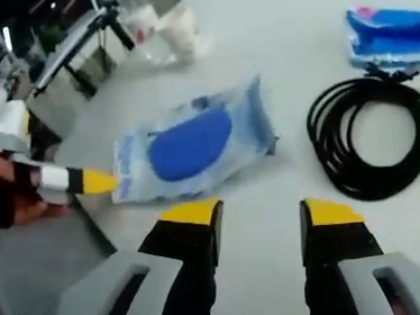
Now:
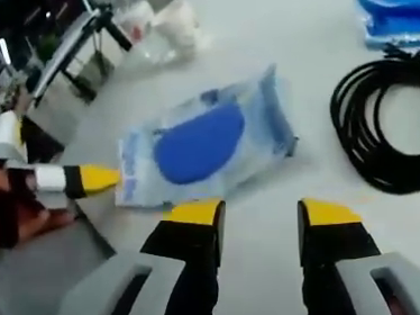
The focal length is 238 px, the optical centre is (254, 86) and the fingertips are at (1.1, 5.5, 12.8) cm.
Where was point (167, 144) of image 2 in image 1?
[161, 145]
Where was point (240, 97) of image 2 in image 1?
[229, 104]
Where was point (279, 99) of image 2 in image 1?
[263, 105]
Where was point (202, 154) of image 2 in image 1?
[192, 154]
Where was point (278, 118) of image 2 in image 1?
[261, 121]
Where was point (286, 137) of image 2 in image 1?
[268, 138]
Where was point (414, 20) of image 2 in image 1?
[400, 41]
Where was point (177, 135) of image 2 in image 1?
[170, 136]
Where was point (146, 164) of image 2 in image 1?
[141, 164]
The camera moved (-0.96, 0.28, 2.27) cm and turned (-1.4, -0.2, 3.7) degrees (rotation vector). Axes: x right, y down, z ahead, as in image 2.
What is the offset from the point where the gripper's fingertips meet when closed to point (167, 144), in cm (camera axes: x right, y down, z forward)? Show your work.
Match in image 1: (161, 145)
Lens distortion: too large to triangulate
Depth ~ 24.1 cm
Right of the camera ~ -9.4 cm
Down from the camera ~ 6.2 cm
Offset = (right, down, depth) - fingertips = (-9.4, 6.2, 24.1) - (1.1, 5.5, 12.8) = (-10.5, 0.7, 11.3) cm
Is that point where the fingertips would close? no
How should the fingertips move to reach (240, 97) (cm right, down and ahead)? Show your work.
Match in image 1: (229, 104)
Lens distortion: small
Without the rotation = (229, 104) rotated by (1.4, 0.2, -3.7) degrees = (231, 100)
Parallax in x = 231 - 240 = -9 px, too small to triangulate
Depth ~ 23.8 cm
Right of the camera = (x - centre x) * depth / focal length = (240 - 254) * 23.8 / 238 = -1.4 cm
Down from the camera = (y - centre y) * depth / focal length = (97 - 86) * 23.8 / 238 = 1.1 cm
Offset = (right, down, depth) - fingertips = (-1.4, 1.1, 23.8) - (1.1, 5.5, 12.8) = (-2.5, -4.4, 11.0) cm
Is that point where the fingertips would close? no
